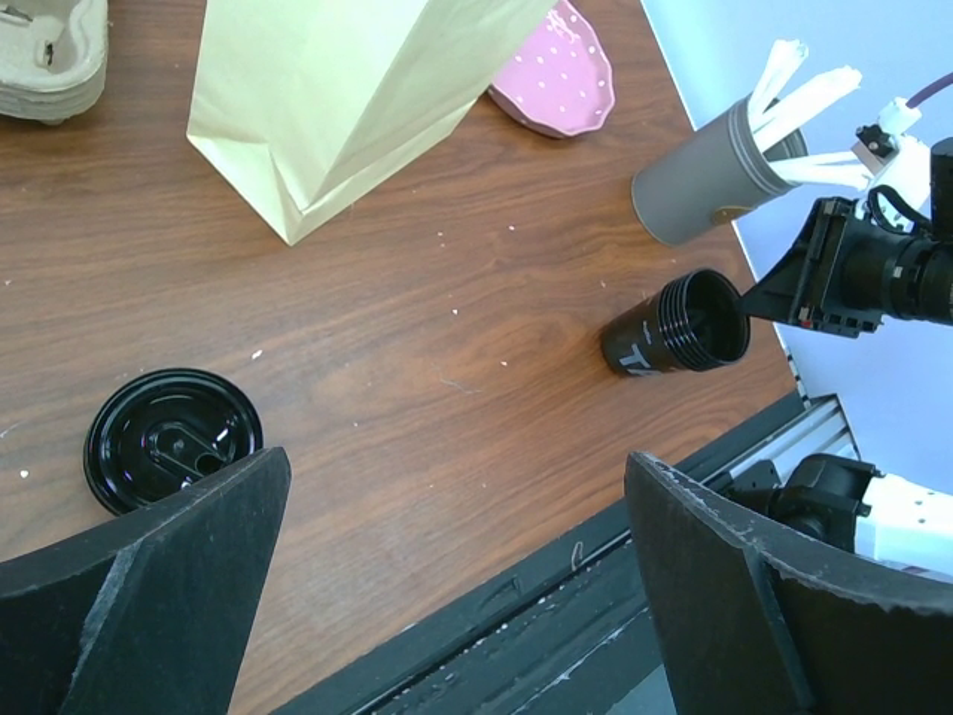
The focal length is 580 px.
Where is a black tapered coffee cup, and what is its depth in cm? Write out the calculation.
Pixel: (687, 312)
Opposite edges: (607, 360), (738, 307)
Apparent size = √((738 − 607)² + (360 − 307)²) = 141 px
True size ≈ 13.1 cm
Distance from the camera = focal length × true size ÷ apparent size = 580 × 13.1 ÷ 141 = 53.9 cm
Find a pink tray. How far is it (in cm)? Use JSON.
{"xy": [554, 88], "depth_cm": 64.3}
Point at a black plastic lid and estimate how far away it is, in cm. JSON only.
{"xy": [173, 425], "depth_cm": 33.9}
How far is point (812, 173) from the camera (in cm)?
56.2
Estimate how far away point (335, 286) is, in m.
0.463
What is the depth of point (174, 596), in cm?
9.3
